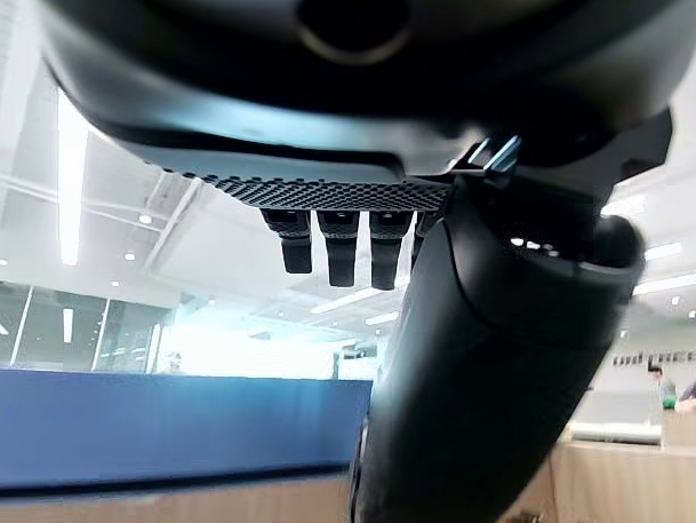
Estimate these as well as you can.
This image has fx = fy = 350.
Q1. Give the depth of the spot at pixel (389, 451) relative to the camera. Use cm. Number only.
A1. 7.5

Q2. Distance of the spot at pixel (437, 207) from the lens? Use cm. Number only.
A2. 9.1

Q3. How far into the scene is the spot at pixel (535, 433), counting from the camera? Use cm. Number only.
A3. 6.3

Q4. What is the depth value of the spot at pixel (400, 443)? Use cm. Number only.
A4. 7.3

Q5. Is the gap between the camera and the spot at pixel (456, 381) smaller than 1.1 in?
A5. no

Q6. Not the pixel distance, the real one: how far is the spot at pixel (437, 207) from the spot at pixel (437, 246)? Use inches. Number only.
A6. 1.2

